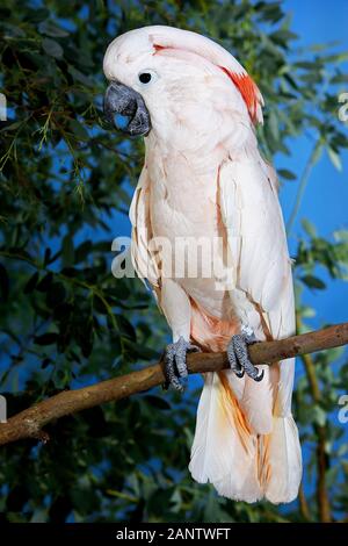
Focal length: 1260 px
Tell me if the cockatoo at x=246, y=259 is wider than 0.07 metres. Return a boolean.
true

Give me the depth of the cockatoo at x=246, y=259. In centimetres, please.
121.6 centimetres

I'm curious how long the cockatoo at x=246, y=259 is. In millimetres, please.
470 millimetres

